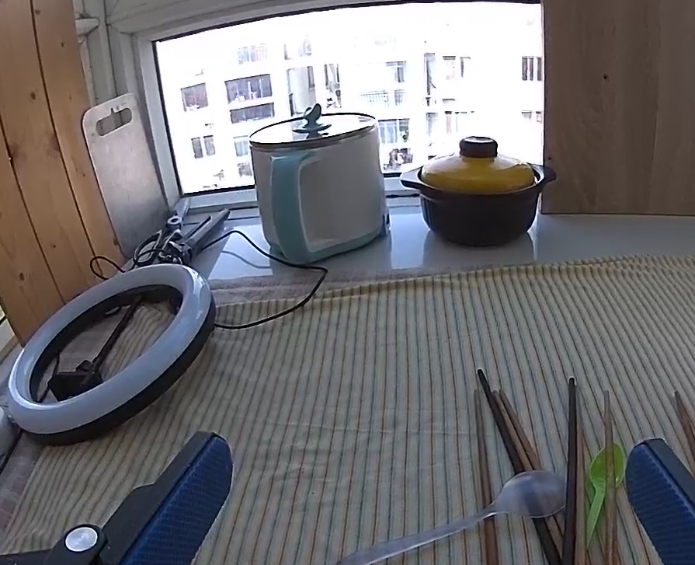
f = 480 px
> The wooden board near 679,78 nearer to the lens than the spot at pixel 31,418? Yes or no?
no
